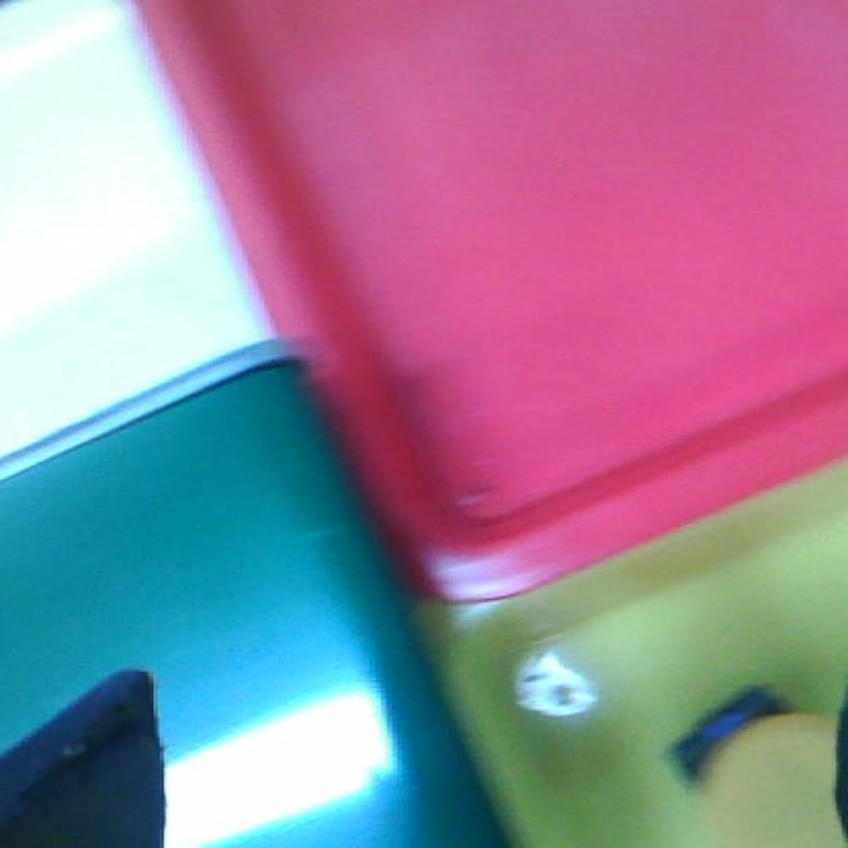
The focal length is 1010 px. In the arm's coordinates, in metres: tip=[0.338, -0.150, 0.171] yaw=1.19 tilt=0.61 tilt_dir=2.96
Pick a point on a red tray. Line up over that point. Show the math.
Red tray: pixel (611, 265)
Where the gripper would land: (602, 725)
Offset right in the image ≈ 0.009 m
Offset up in the image ≈ 0.126 m
Image right, in the arm's axes = (cos(yaw), sin(yaw)) = (cos(1.19), sin(1.19)) = (0.372, 0.928)
Image up, in the arm's axes = (-sin(yaw), cos(yaw)) = (-0.928, 0.372)
Move = offset right × image right + offset up × image up = 0.009 × (0.372, 0.928) + 0.126 × (-0.928, 0.372) = (-0.114, 0.055) m
Goal = tip + move = (0.338, -0.150) + (-0.114, 0.055) = (0.224, -0.095) m
Distance to move = √((-0.114)² + 0.055²) = 0.127 m
Already lined up (within 0.02 m)? 0.127 ≥ 0.02, so no
